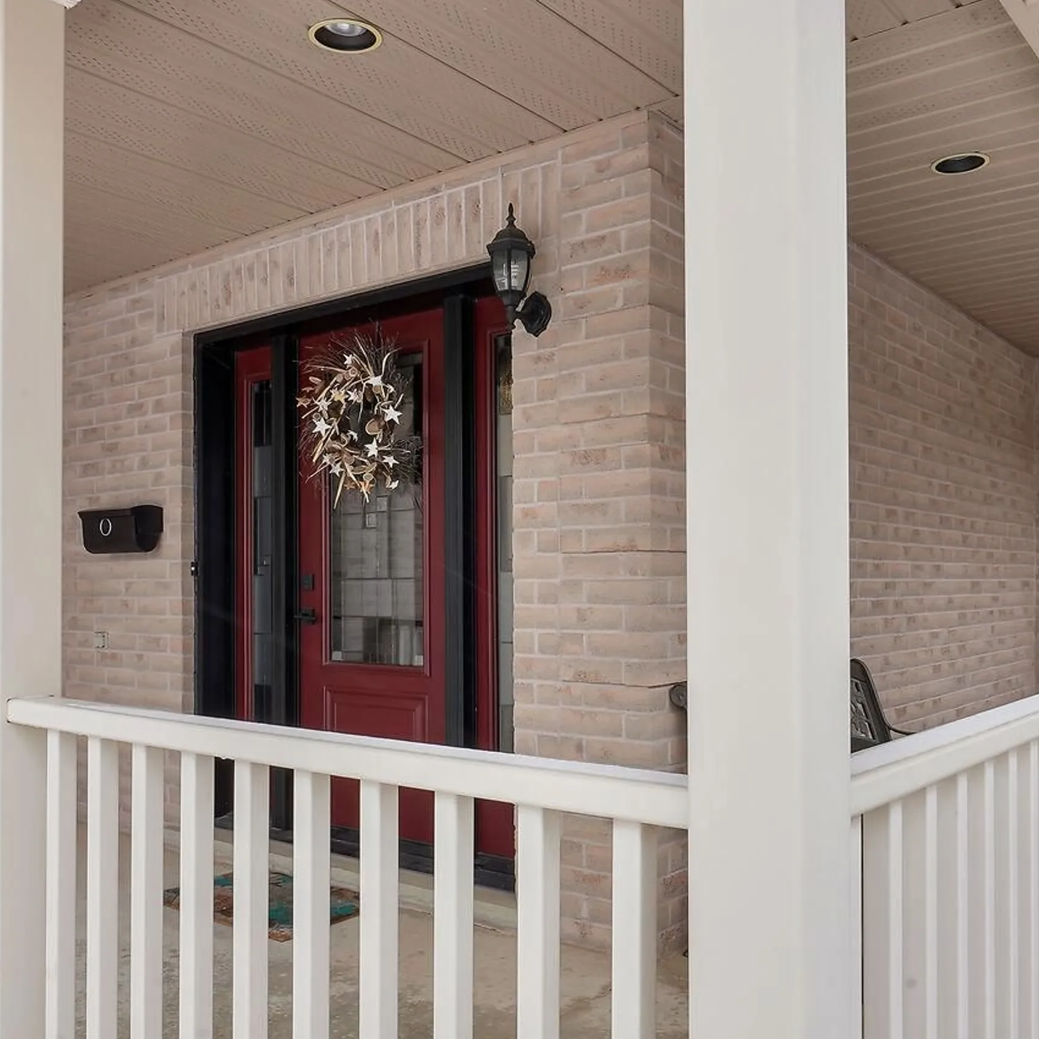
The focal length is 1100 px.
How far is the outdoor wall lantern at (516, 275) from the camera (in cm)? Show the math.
Edge pixels: (508, 207), (541, 333)
Actual size: about 37.9 cm
Size in pixels = sqrt((541 - 508)^2 + (333 - 207)^2) = 130 px
Distance from the camera = focal length * actual size / size in pixels = 1100 * 37.9 / 130 = 320.7 cm
